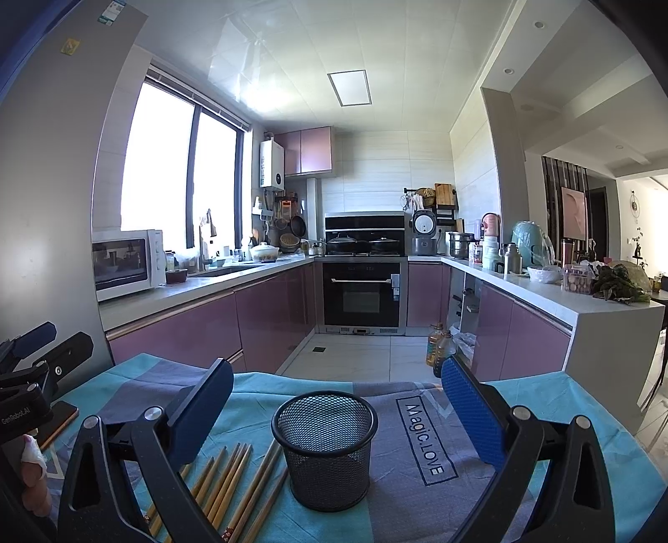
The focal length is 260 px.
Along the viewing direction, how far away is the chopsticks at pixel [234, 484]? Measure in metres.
0.19 metres
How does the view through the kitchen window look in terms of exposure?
The window is overexposed and looks almost pure white.
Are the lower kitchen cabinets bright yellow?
No, the lower cabinets are purple.
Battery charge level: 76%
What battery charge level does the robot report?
The battery charge level is 76%.
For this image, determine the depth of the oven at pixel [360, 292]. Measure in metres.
2.48 metres
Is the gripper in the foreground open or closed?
The gripper is open, with its two jaws spread apart.
